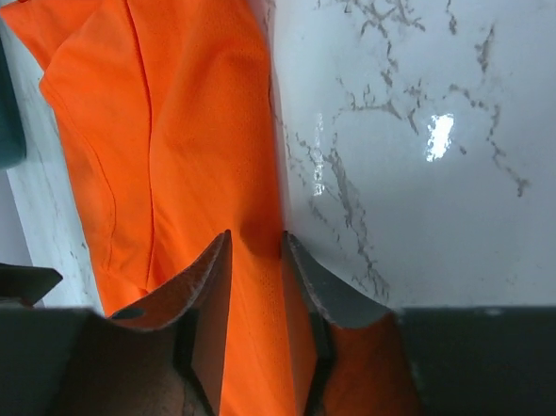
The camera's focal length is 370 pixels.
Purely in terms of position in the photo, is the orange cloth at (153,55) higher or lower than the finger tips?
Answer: The orange cloth at (153,55) is higher in the photo.
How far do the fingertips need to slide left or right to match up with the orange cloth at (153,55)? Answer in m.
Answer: About 0.049 m to the left, I think.
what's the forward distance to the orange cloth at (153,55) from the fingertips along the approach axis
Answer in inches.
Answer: The orange cloth at (153,55): 3.2 in.
